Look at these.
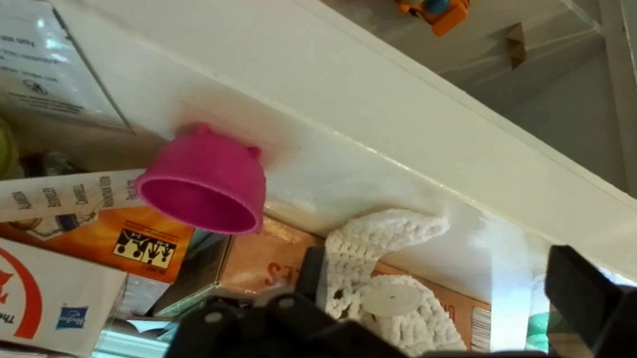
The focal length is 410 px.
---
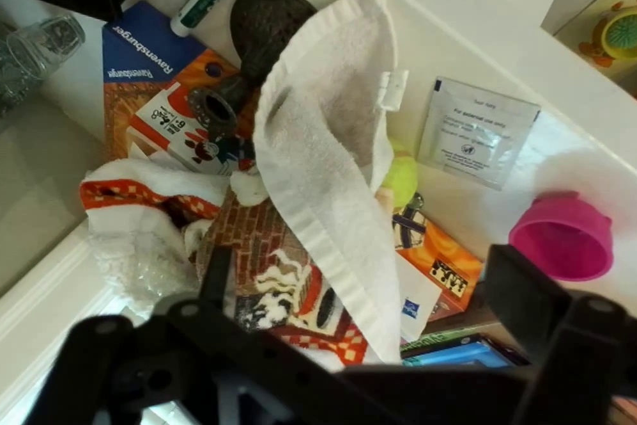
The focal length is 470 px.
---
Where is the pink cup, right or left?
right

